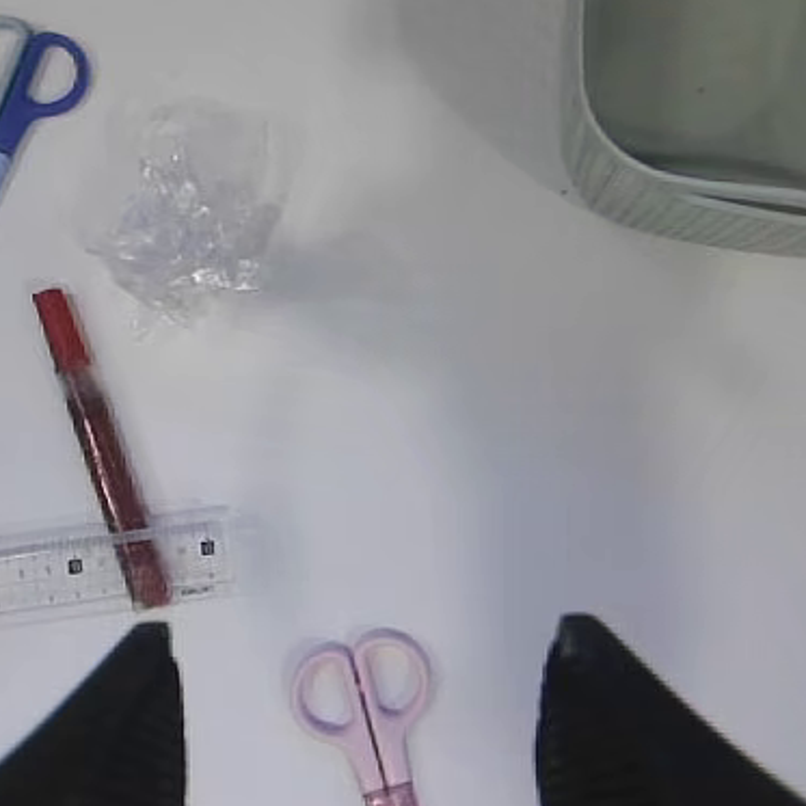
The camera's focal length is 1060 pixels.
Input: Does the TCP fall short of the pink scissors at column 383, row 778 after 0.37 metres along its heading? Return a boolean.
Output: False
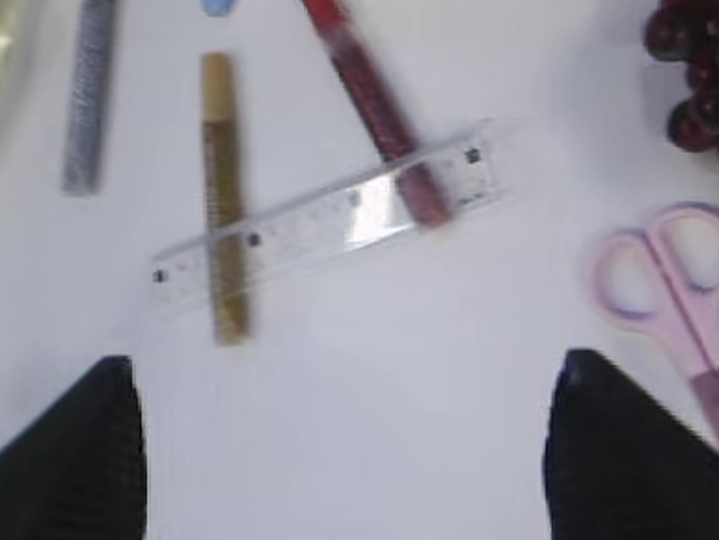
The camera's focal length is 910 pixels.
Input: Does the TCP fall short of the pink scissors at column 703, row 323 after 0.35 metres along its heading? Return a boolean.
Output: False
